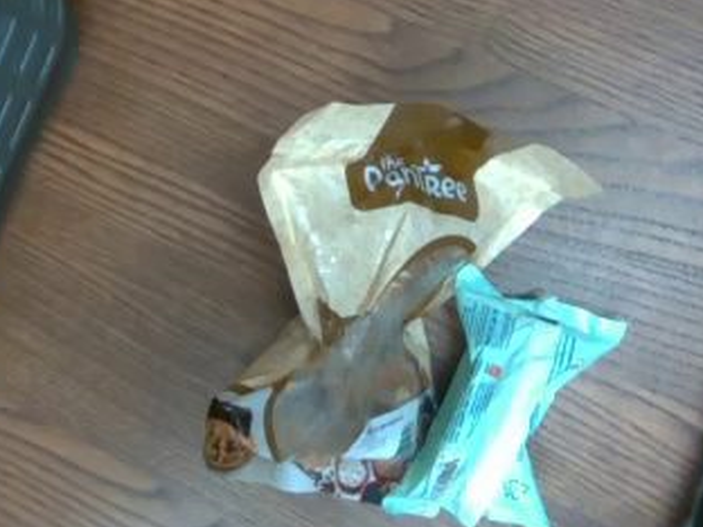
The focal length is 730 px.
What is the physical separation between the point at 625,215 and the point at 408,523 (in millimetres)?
196

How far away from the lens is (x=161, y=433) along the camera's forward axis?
0.403m

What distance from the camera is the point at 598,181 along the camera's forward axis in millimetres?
378

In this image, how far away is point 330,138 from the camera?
28.3 cm

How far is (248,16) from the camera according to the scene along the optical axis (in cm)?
39.1

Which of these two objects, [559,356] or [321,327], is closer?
[321,327]

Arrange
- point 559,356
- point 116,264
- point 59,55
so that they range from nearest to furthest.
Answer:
point 559,356, point 59,55, point 116,264

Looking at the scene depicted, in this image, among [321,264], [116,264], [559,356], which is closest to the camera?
[321,264]

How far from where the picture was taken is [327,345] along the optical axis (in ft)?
1.031

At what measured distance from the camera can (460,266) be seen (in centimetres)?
35.2

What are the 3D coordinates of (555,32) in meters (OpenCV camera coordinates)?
(0.103, -0.117, 0.378)

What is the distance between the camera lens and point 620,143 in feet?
1.238

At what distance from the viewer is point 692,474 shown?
38.0cm

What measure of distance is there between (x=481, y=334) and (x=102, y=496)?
0.768 feet

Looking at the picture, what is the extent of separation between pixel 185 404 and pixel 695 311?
269 mm

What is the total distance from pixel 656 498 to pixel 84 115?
1.201ft

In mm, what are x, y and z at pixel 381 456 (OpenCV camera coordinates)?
(14, 91, 348)

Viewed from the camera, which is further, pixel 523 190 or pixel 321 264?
pixel 523 190

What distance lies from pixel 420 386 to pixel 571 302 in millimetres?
91

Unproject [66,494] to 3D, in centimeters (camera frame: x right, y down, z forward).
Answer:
(-16.4, 13.3, 41.0)

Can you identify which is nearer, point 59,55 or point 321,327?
point 321,327

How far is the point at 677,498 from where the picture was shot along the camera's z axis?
1.250 feet

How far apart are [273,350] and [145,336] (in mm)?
99
